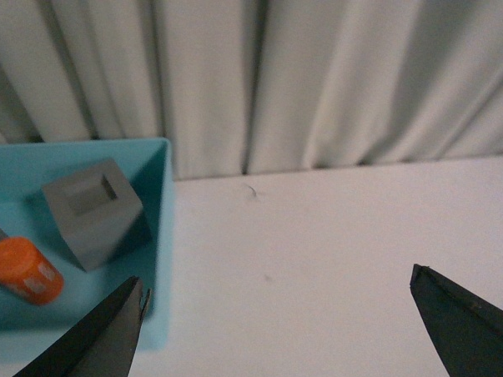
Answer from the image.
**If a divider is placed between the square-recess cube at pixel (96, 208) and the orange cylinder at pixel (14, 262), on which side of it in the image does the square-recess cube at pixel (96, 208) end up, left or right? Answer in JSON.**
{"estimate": "right"}

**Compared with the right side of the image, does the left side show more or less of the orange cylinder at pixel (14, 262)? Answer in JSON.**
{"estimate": "more"}

